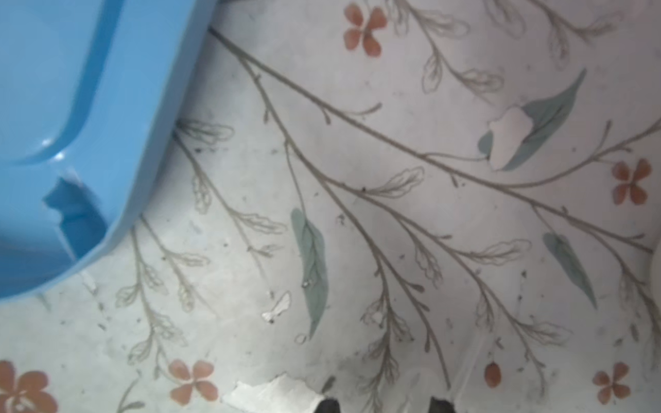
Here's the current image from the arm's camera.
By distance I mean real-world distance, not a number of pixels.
Next, the distance between the point at (89, 407) and the point at (158, 30).
9.8 cm

Find the real distance, not the image one, between the point at (549, 324) and the point at (649, 375).
4.2 cm

what depth is the point at (649, 375) at
9.7 cm

How much distance separates the camera from the point at (12, 242)?
9.8 cm

